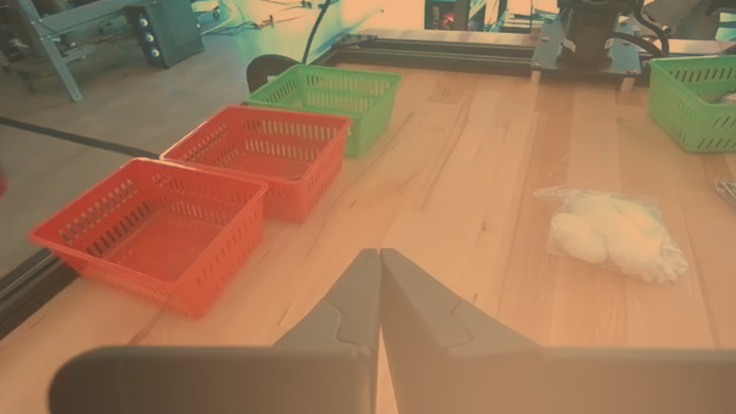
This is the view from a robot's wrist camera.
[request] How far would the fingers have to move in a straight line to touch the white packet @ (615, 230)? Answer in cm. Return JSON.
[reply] {"result_cm": 24}
